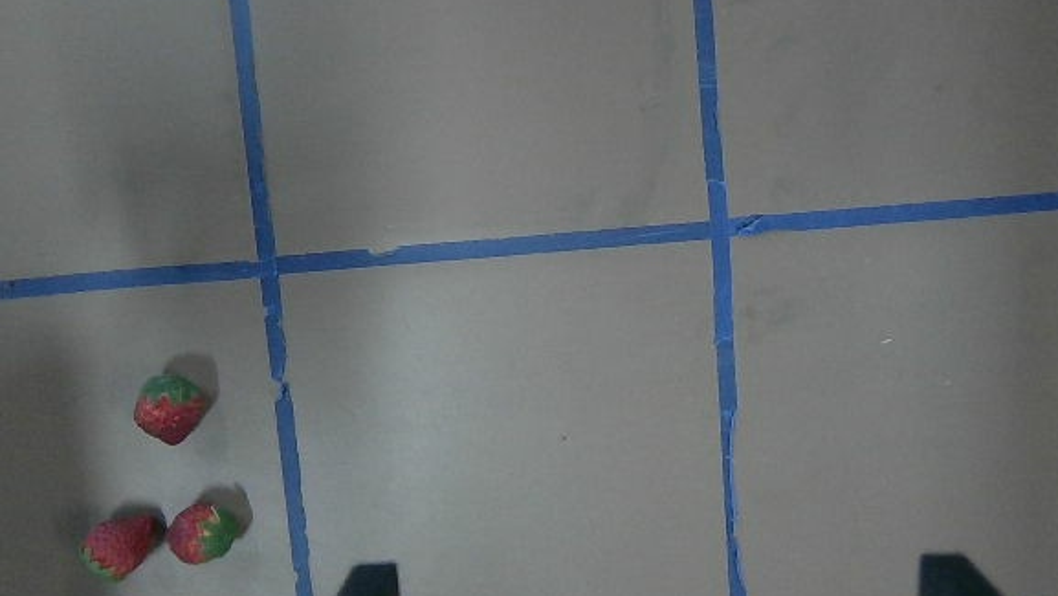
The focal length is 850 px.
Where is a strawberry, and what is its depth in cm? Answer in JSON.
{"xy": [116, 545], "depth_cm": 44.2}
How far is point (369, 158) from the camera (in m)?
0.451
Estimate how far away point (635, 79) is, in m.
0.451
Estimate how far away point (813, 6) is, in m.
0.449
